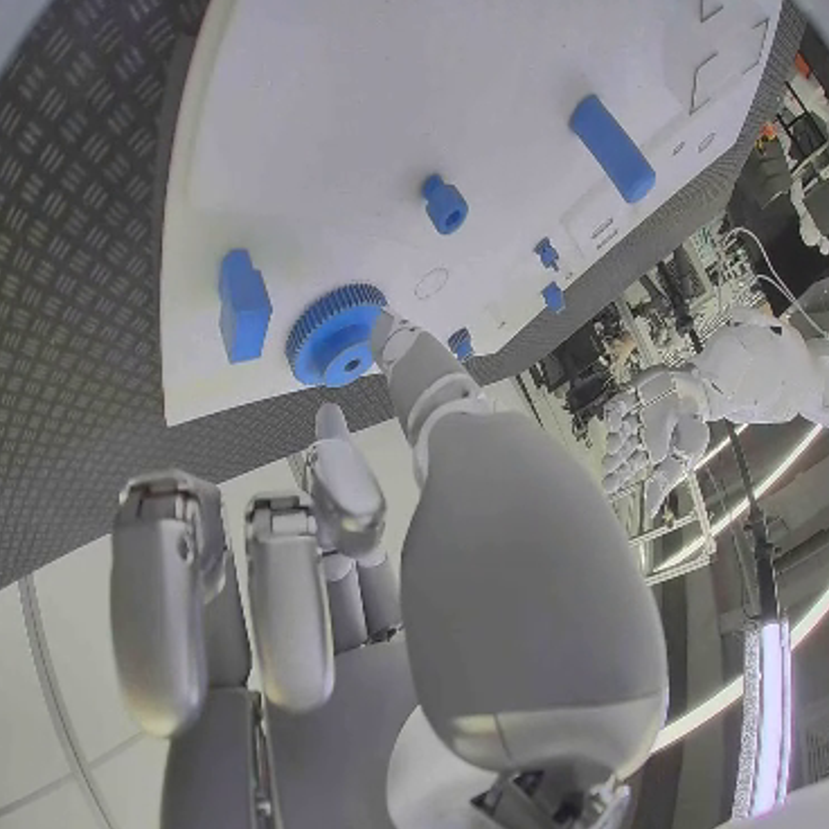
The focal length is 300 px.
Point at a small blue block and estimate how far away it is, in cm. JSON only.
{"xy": [244, 300], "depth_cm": 8.2}
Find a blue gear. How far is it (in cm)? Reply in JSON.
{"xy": [330, 341], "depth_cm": 14.4}
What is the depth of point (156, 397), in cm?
12.5
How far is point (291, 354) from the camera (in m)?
0.14
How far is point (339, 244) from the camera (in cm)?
11.2
